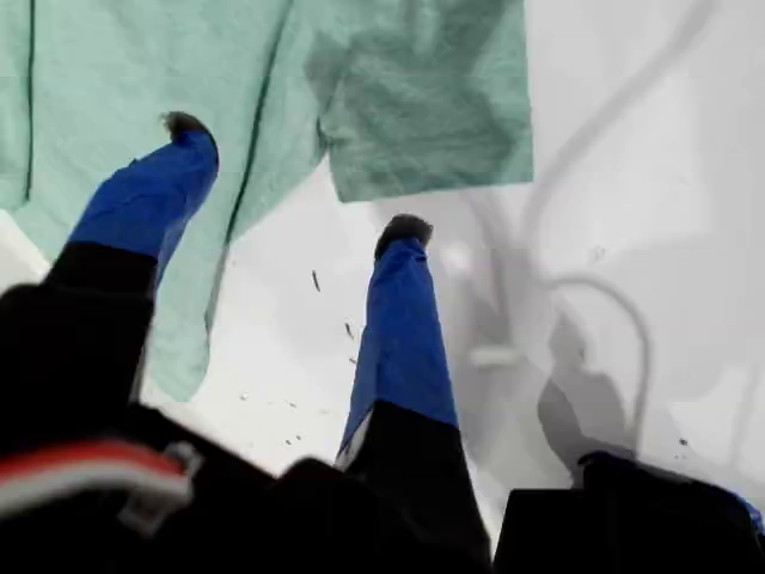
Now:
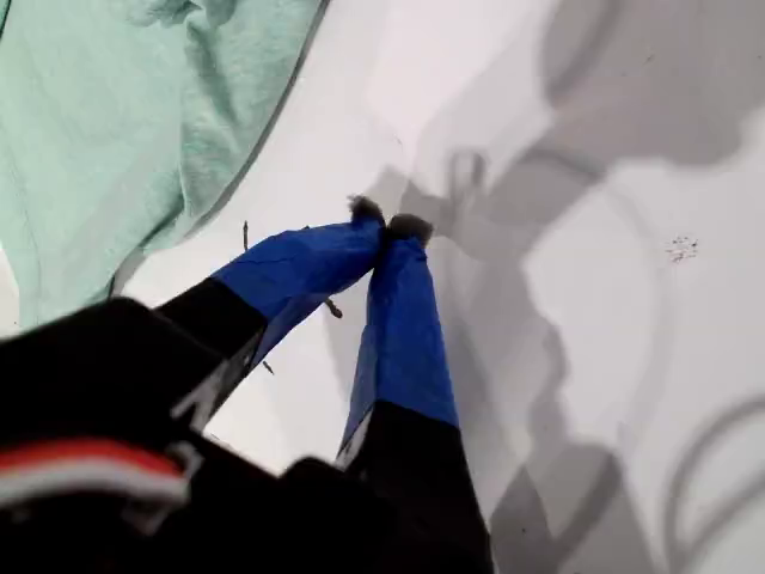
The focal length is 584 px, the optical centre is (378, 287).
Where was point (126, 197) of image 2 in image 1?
[207, 262]
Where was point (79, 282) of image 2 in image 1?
[182, 333]
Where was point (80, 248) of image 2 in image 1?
[175, 308]
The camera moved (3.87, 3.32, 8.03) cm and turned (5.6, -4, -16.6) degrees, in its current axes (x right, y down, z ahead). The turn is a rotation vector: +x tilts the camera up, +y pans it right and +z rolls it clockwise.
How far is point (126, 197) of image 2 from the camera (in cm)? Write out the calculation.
In image 1: (207, 262)
Lens distortion: small
Corrected for the turn = (207, 262) rotated by (-5.6, 4, 16.6) degrees = (256, 277)
Shift in x = 256 − 126 = 130 px
Pixels from centre = 256 − 378 = -122 px
Depth = (focal length × move right − pixels from centre × move ahead) / shift = (584 × 3.87 − (-122) × 8.03) / 130 = (2260.08 − (-979.66)) / 130 = 3239.74 / 130 = 24.9 cm
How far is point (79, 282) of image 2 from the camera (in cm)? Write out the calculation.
In image 1: (182, 333)
Lens distortion: small
Corrected for the turn = (182, 333) rotated by (-5.6, 4, 16.6) degrees = (212, 337)
Shift in x = 212 − 79 = 133 px
Pixels from centre = 212 − 378 = -166 px
Depth = (focal length × move right − pixels from centre × move ahead) / shift = (584 × 3.87 − (-166) × 8.03) / 133 = (2260.08 − (-1332.98)) / 133 = 3593.06 / 133 = 27.0 cm
